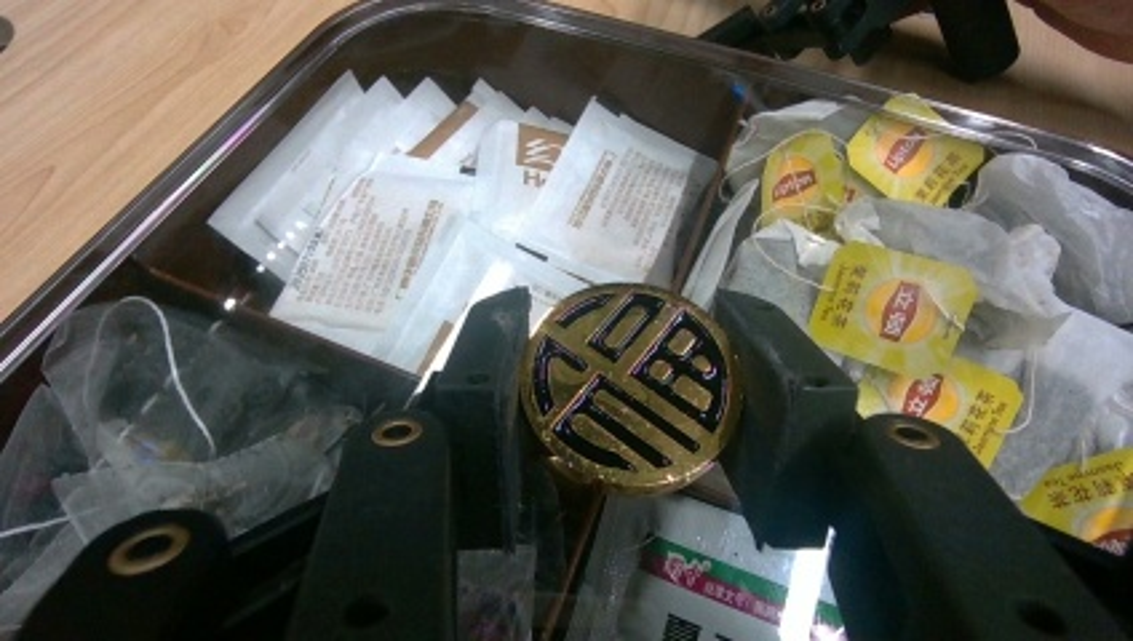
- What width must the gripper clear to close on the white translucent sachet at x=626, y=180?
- About 0.043 m.
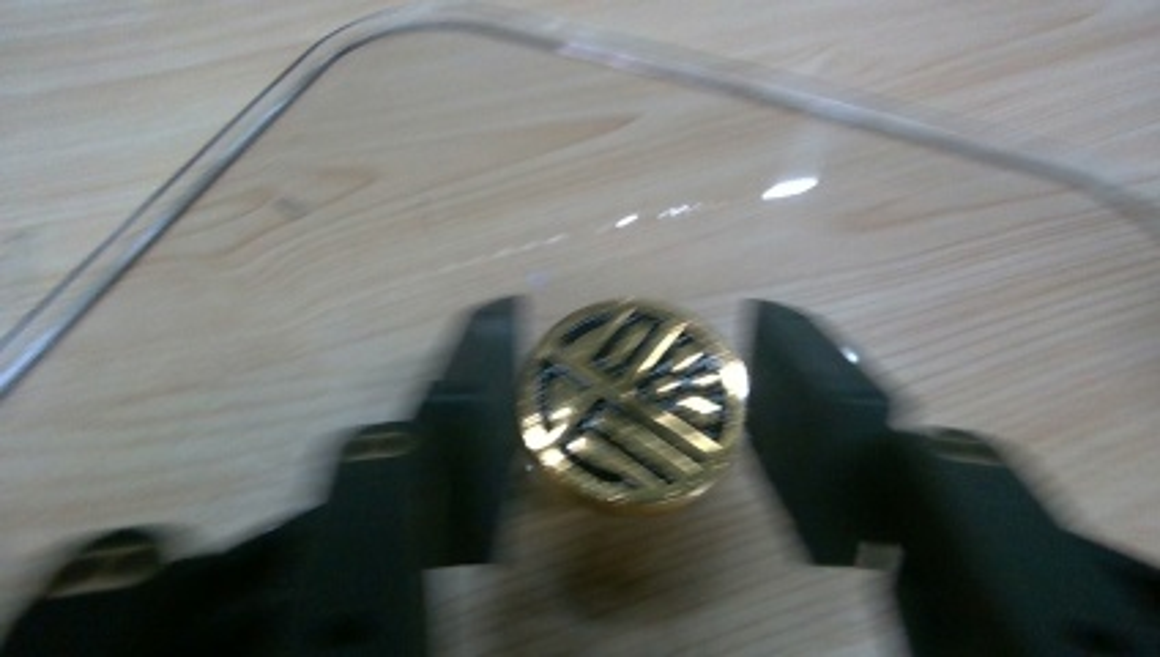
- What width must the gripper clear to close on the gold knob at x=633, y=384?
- About 0.027 m.
